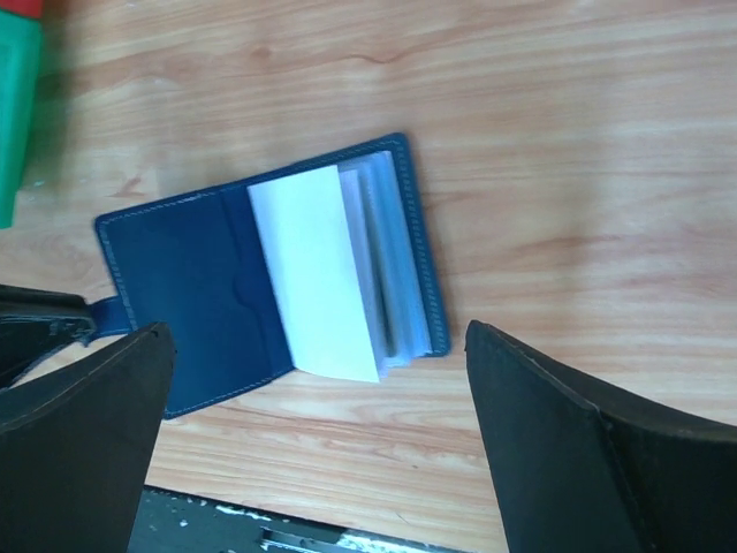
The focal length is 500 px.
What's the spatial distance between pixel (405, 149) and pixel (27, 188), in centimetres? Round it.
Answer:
approximately 25 centimetres
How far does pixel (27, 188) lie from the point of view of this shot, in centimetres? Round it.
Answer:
approximately 30 centimetres
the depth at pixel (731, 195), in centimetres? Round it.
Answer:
approximately 19 centimetres
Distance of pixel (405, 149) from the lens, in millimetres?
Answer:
approximately 220 millimetres
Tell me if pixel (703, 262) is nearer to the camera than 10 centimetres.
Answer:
no
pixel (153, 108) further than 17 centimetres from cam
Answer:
yes
